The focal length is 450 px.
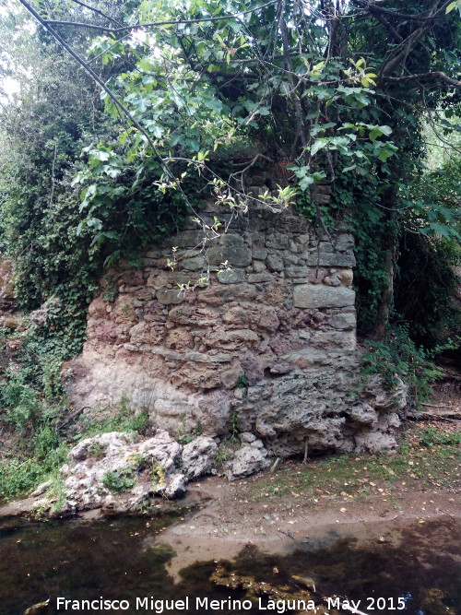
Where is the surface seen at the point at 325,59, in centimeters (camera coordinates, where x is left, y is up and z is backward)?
(-88, 228, -411)

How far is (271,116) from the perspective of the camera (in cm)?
466

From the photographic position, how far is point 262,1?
13.9ft

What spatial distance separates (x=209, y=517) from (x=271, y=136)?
12.5 feet

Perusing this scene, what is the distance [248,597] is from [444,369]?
5085 mm

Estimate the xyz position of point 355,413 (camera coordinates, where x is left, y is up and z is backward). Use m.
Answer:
(-1.31, -1.11, -4.68)

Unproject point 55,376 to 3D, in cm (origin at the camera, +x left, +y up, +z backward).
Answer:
(201, -80, -514)

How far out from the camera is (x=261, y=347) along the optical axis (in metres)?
4.61

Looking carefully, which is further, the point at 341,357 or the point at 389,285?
the point at 389,285

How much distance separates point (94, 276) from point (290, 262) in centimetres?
232

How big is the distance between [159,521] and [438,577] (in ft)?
6.67

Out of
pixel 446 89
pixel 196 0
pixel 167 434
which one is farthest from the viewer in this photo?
pixel 446 89

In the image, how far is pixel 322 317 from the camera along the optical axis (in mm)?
4766

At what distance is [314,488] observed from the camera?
409cm

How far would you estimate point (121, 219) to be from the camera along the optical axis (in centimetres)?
484

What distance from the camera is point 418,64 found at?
17.1 feet

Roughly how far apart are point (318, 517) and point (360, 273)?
285 cm

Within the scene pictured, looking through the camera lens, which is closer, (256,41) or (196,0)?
(196,0)

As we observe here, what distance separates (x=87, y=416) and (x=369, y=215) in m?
3.93

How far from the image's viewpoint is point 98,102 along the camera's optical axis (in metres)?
5.60

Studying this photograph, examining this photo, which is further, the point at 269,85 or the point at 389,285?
the point at 389,285

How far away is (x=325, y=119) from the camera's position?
4648mm

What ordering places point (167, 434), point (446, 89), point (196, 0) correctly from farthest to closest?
point (446, 89) → point (167, 434) → point (196, 0)
